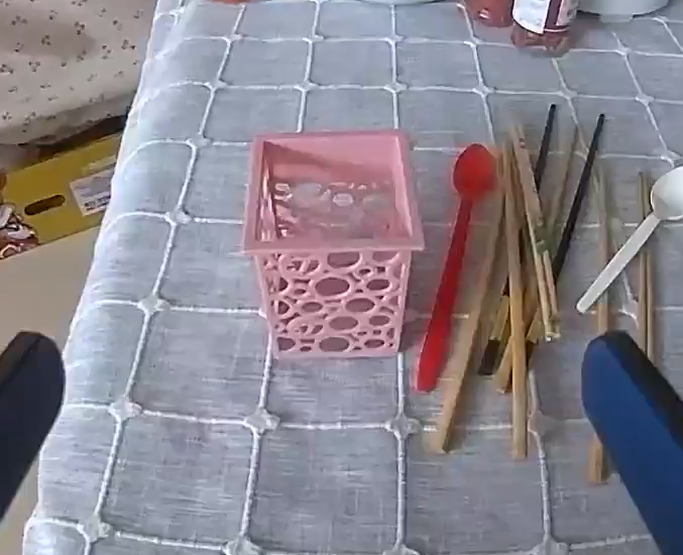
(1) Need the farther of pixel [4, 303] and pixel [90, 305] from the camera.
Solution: Pixel [4, 303].
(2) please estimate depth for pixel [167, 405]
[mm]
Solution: Approx. 315 millimeters.
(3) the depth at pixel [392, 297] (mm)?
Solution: Approx. 295 millimeters.
